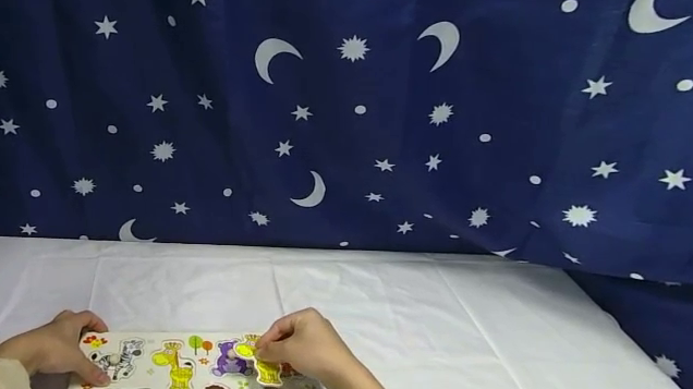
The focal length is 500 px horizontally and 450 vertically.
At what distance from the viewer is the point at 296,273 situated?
2.630 feet

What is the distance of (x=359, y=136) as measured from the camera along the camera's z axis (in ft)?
2.331

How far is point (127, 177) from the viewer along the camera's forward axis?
69.6 centimetres

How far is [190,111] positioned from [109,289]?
306 millimetres

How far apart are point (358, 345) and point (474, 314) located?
0.655ft

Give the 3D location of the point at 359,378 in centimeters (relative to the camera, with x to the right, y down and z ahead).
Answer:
(1.0, 19.4, 50.3)

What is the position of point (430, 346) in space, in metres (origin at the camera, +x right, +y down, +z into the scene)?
(0.108, 0.226, 0.732)

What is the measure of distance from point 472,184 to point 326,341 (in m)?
0.374

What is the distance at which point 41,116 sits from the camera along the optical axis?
603 mm

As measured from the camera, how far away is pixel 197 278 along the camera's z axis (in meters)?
0.738

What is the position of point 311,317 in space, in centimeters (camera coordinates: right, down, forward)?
(-4.0, 15.0, 56.7)

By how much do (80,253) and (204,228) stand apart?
0.201 meters

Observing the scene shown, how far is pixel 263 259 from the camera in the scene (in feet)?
2.672

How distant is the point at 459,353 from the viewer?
28.80 inches

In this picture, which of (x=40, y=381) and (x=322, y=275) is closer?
(x=40, y=381)

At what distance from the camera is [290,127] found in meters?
0.693

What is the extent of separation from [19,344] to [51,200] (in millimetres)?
313

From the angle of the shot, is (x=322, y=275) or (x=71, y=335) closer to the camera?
(x=71, y=335)

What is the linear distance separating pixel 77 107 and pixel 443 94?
0.486 meters

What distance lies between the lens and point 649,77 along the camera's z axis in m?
0.642
